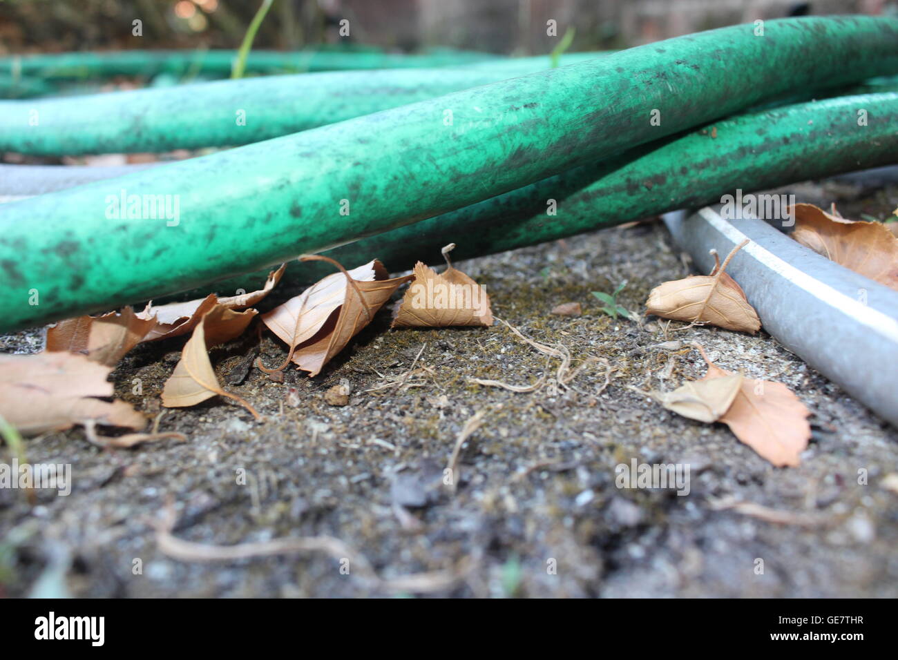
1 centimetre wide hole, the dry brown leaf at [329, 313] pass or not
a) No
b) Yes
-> a
